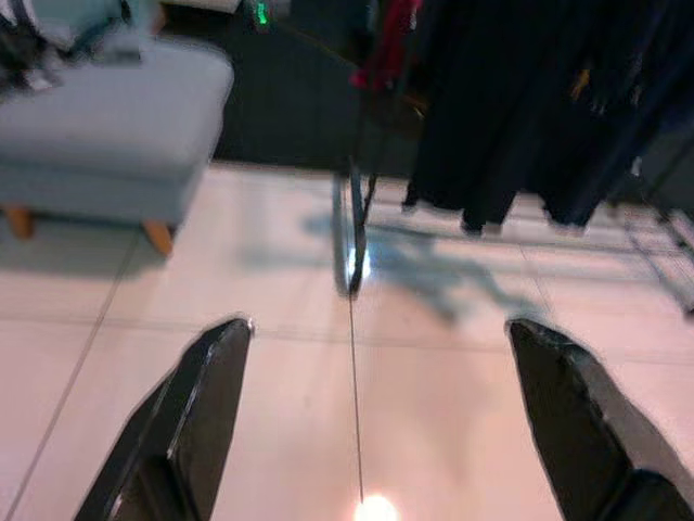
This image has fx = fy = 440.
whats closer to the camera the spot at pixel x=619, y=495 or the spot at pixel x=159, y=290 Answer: the spot at pixel x=619, y=495
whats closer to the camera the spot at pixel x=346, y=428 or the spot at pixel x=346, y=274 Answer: the spot at pixel x=346, y=428
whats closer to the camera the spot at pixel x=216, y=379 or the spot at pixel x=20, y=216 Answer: the spot at pixel x=216, y=379
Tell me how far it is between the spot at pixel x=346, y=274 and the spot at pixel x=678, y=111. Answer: about 0.769 meters
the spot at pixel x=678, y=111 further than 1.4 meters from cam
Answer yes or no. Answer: no
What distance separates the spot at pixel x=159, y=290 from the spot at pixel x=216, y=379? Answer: about 0.997 meters
